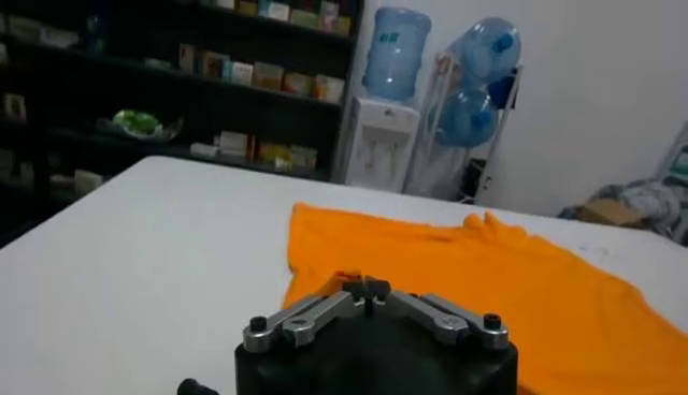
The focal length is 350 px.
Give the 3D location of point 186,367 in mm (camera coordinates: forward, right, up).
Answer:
(275, -126, -131)

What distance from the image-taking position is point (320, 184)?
72.9cm

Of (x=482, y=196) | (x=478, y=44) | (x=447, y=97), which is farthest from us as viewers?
(x=482, y=196)

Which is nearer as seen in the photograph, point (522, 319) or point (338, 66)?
point (522, 319)

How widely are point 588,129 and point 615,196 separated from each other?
500 millimetres

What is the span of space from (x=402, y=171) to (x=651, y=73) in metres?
1.65

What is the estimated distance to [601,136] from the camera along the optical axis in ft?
7.17

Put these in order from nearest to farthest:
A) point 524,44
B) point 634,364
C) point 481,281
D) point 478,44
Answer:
point 634,364
point 481,281
point 478,44
point 524,44

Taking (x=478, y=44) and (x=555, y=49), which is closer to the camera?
(x=478, y=44)

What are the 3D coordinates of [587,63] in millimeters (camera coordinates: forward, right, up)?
(2011, 1383, 789)

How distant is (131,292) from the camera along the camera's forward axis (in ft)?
1.11

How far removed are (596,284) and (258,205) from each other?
1.776ft

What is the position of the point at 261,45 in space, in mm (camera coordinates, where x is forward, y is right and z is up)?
(1860, -452, 822)

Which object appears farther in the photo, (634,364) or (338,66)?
(338,66)

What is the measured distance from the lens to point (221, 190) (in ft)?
1.98

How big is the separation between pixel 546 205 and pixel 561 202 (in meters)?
0.10

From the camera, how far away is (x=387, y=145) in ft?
5.66

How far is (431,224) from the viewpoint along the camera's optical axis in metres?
0.64

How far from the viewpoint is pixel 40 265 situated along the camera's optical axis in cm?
34.7

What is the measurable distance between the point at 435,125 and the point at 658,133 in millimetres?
1589

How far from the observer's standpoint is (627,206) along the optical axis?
2.16 meters

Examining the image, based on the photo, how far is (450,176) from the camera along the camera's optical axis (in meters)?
2.20

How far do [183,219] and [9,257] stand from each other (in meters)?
0.18
